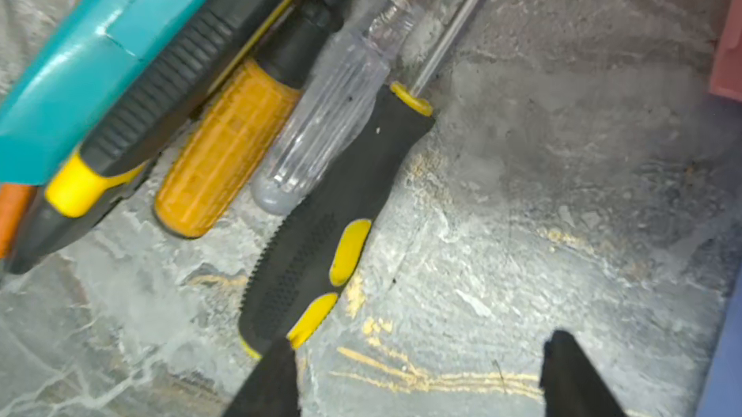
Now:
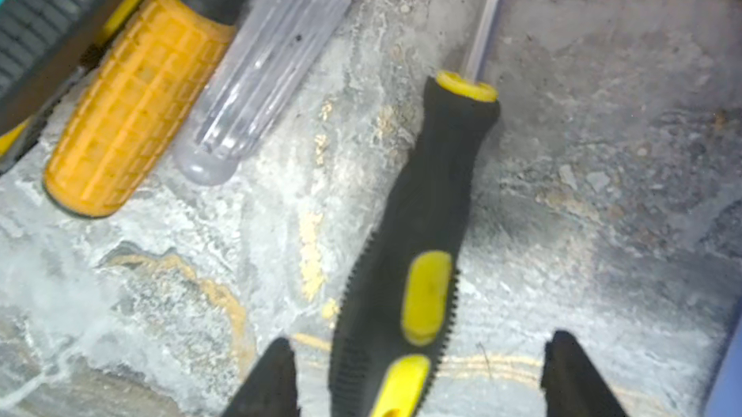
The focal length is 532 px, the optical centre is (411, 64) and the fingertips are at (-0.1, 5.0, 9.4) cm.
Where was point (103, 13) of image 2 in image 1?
[210, 79]
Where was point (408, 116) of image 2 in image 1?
[435, 163]
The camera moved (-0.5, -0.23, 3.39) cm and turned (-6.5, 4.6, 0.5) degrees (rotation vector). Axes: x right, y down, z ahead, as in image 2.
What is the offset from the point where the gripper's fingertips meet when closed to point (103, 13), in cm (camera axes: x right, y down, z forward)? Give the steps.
In image 1: (210, 79)
Lens distortion: small
Without the rotation = (210, 79) rotated by (6.5, -4.6, -0.5) degrees = (159, 20)
Shift in x = 159 - 103 = 56 px
Pixels from centre = 159 - 411 = -252 px
Depth = (focal length * move right - pixels from centre * move ahead) / shift = (532 * (-0.5) - (-252) * 3.39) / 56 = (-266 - (-854.28)) / 56 = 588.28 / 56 = 10.5 cm
Right of the camera = (x - centre x) * depth / focal length = (103 - 411) * 10.5 / 532 = -6.1 cm
Down from the camera = (y - centre y) * depth / focal length = (13 - 64) * 10.5 / 532 = -1.0 cm
From the fingertips = (right, down, depth) - fingertips = (-6.1, -1.0, 10.5) - (-0.1, 5.0, 9.4) = (-6.0, -6.0, 1.1) cm
Between the fingers? no
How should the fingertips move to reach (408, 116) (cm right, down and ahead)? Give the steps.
In image 1: (435, 163)
Lens distortion: small
Without the rotation = (435, 163) rotated by (6.5, -4.6, -0.5) degrees = (393, 102)
Shift in x = 393 - 408 = -15 px
Pixels from centre = 393 - 411 = -18 px
Depth = (focal length * move right - pixels from centre * move ahead) / shift = (532 * (-0.5) - (-18) * 3.39) / (-15) = (-266 - (-61.02)) / (-15) = -204.98 / (-15) = 13.7 cm
Right of the camera = (x - centre x) * depth / focal length = (408 - 411) * 13.7 / 532 = -0.1 cm
Down from the camera = (y - centre y) * depth / focal length = (116 - 64) * 13.7 / 532 = 1.3 cm
From the fingertips = (right, down, depth) - fingertips = (-0.1, 1.3, 13.7) - (-0.1, 5.0, 9.4) = (0.0, -3.7, 4.3) cm
Between the fingers? no
